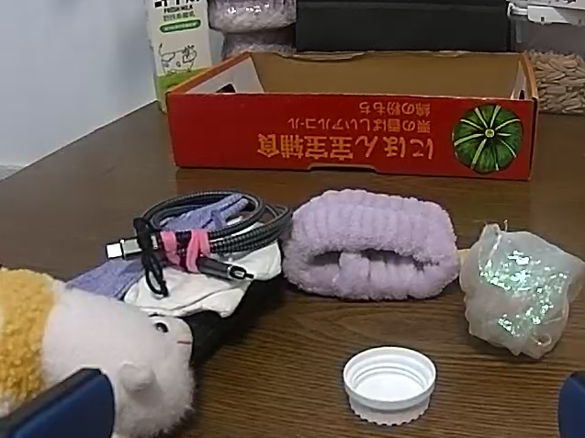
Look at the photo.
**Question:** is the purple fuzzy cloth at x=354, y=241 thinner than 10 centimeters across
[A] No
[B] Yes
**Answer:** [B]

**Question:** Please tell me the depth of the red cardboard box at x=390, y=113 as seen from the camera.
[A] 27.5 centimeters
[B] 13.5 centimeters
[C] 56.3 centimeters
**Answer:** [C]

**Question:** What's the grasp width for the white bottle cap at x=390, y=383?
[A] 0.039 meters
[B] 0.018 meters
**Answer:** [A]

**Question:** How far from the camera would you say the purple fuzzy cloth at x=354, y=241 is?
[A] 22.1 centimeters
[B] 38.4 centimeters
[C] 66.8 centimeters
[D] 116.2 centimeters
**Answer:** [B]

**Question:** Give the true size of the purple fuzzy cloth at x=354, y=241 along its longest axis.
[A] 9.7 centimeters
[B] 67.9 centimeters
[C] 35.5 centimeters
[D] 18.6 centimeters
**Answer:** [A]

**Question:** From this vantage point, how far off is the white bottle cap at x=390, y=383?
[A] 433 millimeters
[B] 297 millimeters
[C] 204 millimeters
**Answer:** [B]

